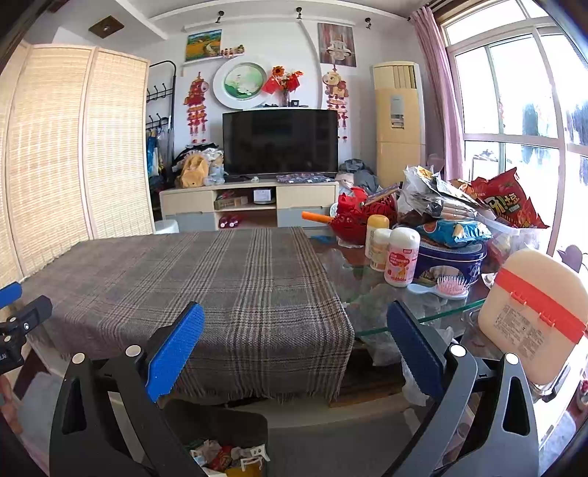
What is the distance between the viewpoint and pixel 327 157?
2029 mm

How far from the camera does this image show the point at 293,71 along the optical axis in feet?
5.990

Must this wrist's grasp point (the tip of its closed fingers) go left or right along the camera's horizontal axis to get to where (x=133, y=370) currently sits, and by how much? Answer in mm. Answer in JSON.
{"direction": "left", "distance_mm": 56}

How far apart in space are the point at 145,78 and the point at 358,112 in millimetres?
1971

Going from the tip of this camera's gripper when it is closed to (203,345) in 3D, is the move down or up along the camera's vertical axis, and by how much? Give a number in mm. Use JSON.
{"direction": "down", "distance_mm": 106}

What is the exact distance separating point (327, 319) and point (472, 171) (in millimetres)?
2317

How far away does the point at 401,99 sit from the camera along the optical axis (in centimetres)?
153.3

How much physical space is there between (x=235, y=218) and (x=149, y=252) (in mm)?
1375

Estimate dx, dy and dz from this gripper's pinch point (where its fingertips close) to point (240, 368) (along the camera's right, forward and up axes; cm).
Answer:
(-8.0, 16.0, -15.1)

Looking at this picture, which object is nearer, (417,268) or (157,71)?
(417,268)

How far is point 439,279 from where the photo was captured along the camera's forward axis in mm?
367

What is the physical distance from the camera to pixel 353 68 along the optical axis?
1824 millimetres

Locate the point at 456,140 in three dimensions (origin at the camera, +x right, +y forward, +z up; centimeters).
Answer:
(132.4, 134.9, 82.2)

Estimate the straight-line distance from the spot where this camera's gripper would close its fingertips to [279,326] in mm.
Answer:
195

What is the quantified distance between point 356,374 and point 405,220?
40.4 centimetres

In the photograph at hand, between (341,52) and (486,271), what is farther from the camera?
(341,52)

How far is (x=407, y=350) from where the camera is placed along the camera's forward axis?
0.084m

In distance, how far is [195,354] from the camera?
0.273 m

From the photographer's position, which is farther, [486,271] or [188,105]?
[188,105]

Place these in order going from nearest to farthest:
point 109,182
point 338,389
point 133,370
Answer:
point 133,370, point 338,389, point 109,182

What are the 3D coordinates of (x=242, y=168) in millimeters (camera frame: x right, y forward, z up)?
(-477, 2000, 682)

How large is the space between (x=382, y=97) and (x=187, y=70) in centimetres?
200.7

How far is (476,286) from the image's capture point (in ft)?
1.186

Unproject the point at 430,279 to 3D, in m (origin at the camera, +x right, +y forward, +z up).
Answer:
(0.273, 0.390, -0.075)

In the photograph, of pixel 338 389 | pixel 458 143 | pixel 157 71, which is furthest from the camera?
pixel 157 71

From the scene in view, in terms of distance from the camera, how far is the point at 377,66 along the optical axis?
152.2 cm

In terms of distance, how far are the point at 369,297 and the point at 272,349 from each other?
0.641 ft
